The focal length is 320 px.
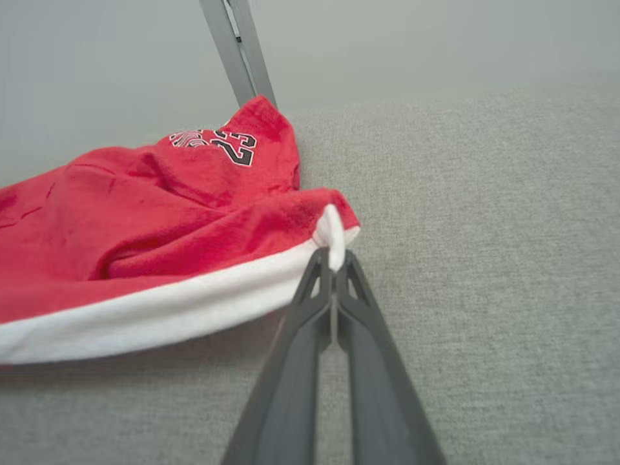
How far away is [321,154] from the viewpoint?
0.245 meters

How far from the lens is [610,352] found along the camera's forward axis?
11.1cm

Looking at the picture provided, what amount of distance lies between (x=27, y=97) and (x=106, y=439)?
0.837 metres

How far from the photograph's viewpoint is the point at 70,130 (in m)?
0.721

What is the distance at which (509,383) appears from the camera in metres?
0.112

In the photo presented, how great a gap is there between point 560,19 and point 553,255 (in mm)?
588

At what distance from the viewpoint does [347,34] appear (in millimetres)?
544

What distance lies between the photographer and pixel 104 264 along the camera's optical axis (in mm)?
149

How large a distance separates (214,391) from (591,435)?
5.35 inches

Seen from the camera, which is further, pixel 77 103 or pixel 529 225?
pixel 77 103

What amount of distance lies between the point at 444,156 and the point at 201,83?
565mm

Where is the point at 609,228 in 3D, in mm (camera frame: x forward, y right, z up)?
(148, 148, 2)

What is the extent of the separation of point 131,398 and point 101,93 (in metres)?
0.717

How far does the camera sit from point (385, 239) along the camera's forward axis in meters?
0.170

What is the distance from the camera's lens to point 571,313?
12.4cm

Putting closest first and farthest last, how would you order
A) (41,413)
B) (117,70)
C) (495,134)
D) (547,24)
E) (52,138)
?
(41,413), (495,134), (547,24), (117,70), (52,138)

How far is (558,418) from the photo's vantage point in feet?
0.334

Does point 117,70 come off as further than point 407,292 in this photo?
Yes

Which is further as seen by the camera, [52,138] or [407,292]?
[52,138]

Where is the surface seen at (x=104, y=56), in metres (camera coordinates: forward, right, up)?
(0.605, -0.389, 0.334)

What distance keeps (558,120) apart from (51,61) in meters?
0.833

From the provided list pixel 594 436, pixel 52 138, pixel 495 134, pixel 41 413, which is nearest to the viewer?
pixel 594 436

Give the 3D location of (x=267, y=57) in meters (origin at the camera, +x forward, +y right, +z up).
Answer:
(0.584, -0.077, 0.320)
